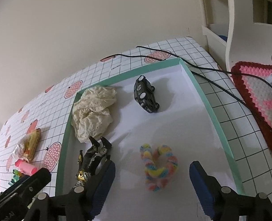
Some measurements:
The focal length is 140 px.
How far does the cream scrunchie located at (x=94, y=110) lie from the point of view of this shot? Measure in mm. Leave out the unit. 228
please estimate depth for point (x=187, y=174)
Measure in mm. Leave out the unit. 136
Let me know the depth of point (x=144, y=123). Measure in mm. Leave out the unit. 205
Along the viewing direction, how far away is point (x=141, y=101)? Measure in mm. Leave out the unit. 198
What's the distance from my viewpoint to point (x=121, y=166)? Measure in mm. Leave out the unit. 173
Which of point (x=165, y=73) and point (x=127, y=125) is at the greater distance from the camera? point (x=165, y=73)
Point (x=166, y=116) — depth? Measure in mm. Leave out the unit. 198
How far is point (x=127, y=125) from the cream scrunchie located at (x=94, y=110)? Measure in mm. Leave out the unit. 65
